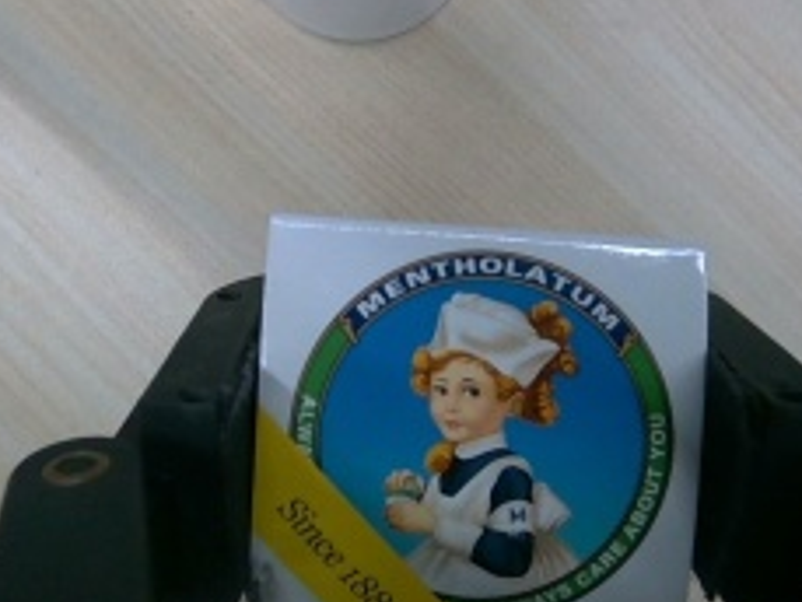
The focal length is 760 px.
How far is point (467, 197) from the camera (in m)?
0.196
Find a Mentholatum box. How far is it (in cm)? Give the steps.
Pixel: (481, 376)
Endpoints: (260, 430), (697, 455)
Size in the image = √((697 - 260)² + (455 - 430)²) = 438 px
True size ≈ 4.7 cm
Distance from the camera = focal length × true size / size in the image = 760 × 4.7 / 438 = 8.2 cm
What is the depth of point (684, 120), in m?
0.197
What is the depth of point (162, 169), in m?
0.194
